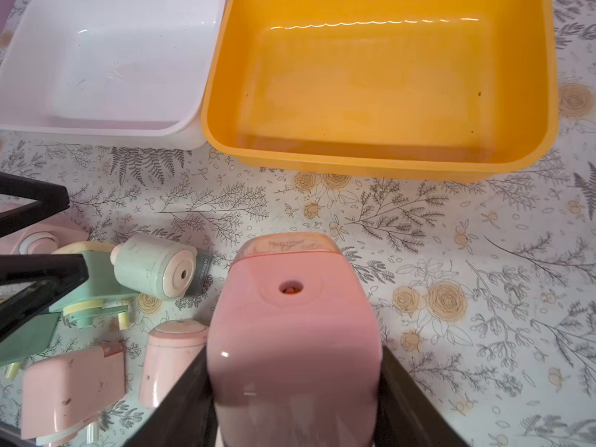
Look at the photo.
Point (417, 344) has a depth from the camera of 0.272 metres.
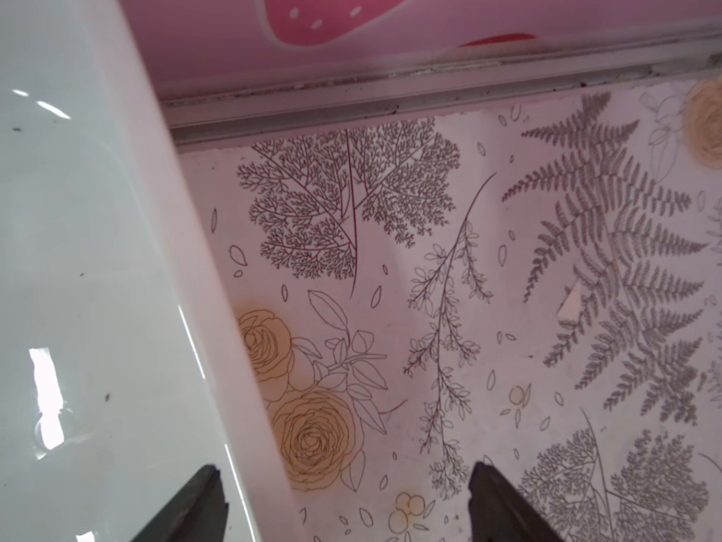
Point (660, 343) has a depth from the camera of 0.174 metres.
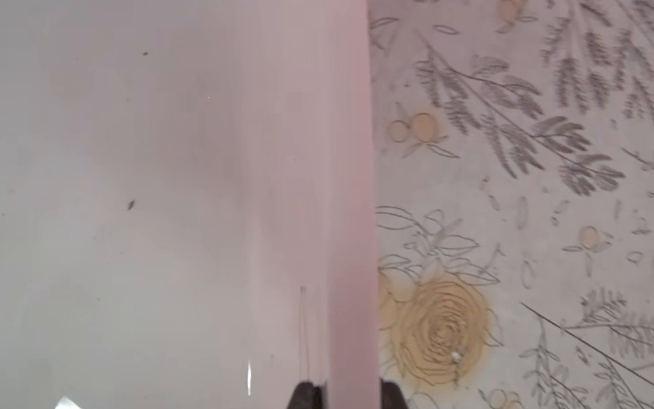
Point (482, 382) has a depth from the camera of 0.190 metres.
